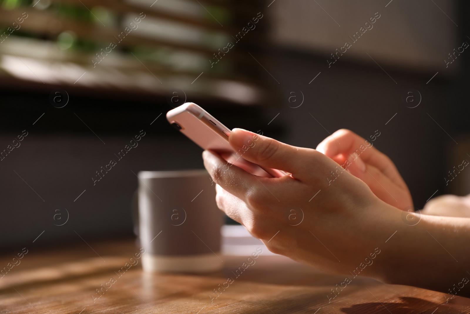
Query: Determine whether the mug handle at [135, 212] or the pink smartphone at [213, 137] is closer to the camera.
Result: the pink smartphone
